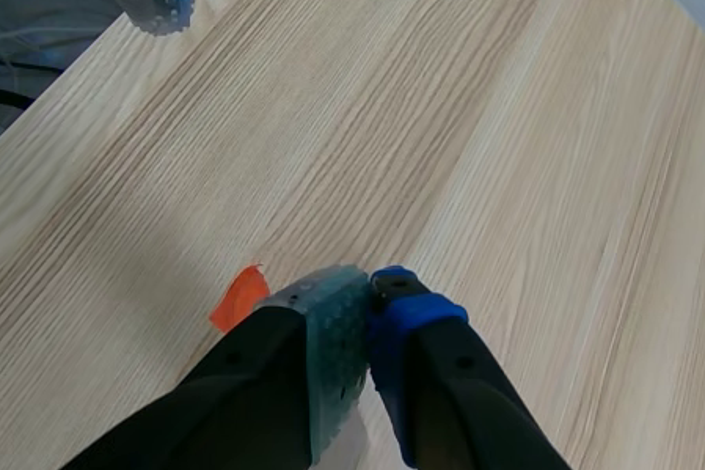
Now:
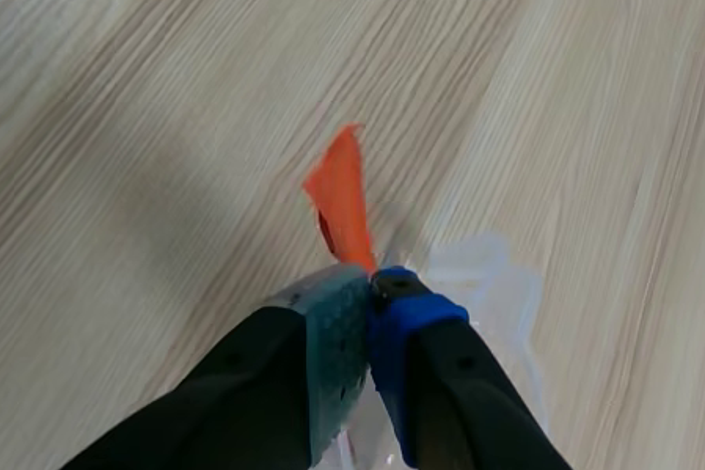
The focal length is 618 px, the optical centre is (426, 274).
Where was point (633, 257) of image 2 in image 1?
[599, 311]
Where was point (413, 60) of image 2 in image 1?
[388, 140]
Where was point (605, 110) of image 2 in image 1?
[572, 176]
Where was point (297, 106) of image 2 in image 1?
[280, 185]
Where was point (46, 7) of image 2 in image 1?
[67, 112]
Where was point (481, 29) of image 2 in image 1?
[452, 108]
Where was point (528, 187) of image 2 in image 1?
[495, 250]
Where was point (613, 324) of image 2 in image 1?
[578, 374]
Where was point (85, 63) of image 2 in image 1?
[97, 157]
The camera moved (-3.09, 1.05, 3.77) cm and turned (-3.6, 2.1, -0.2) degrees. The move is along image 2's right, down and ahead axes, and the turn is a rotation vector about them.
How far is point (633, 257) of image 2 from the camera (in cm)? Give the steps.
In image 1: (599, 311)
Lens distortion: small
With the camera's turn undone = (599, 311) rotated by (3.6, -2.1, 0.2) degrees = (574, 273)
Shift in x = 574 - 633 = -59 px
Pixels from centre = 574 - 426 = 148 px
Depth = (focal length · move right - pixels from centre · move ahead) / shift = (618 · (-3.09) - 148 · 3.77) / (-59) = (-1909.62 - 557.96) / (-59) = -2467.58 / (-59) = 41.8 cm
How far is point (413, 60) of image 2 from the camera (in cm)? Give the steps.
In image 1: (388, 140)
Lens distortion: small
With the camera's turn undone = (388, 140) rotated by (3.6, -2.1, 0.2) degrees = (365, 98)
Shift in x = 365 - 413 = -48 px
Pixels from centre = 365 - 426 = -61 px
Depth = (focal length · move right - pixels from centre · move ahead) / shift = (618 · (-3.09) - (-61) · 3.77) / (-48) = (-1909.62 - (-229.97)) / (-48) = -1679.65 / (-48) = 35.0 cm
